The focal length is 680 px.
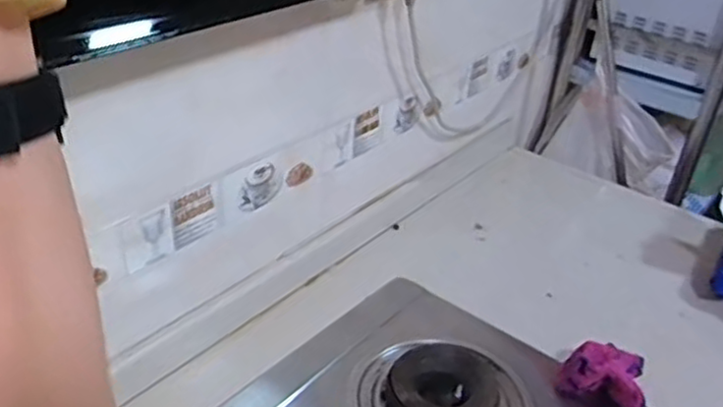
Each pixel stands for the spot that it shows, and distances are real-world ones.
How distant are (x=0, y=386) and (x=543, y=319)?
0.908 meters

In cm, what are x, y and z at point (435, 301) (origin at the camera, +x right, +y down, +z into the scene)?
(10.6, 13.9, 97.4)

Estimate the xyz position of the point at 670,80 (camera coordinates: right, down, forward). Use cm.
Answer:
(63.5, -25.3, 142.5)

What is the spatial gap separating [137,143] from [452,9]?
90.0 centimetres

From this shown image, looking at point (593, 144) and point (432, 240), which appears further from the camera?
point (593, 144)

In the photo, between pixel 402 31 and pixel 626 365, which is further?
pixel 402 31

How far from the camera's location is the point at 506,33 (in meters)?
1.471

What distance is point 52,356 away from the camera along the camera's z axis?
225 mm

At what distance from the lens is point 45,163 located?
245mm

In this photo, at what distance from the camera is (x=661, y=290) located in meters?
1.083

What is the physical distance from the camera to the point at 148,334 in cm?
82.2

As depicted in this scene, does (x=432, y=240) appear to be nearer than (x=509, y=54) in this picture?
Yes

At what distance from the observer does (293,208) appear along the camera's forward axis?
965 millimetres

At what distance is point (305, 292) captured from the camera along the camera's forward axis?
1.017 metres

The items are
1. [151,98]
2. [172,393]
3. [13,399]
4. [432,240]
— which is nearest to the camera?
[13,399]

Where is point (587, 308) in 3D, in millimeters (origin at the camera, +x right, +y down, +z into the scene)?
(341, 158, 1033)

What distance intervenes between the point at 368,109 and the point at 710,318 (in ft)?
1.977

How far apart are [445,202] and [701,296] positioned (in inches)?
17.25

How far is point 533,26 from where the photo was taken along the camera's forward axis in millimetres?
1461

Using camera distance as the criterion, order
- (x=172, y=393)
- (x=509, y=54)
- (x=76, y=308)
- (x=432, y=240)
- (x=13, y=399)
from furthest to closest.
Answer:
(x=509, y=54) > (x=432, y=240) > (x=172, y=393) > (x=76, y=308) > (x=13, y=399)

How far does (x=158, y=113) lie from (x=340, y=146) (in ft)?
1.064

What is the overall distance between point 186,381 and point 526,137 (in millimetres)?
958

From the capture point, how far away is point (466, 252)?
1139mm
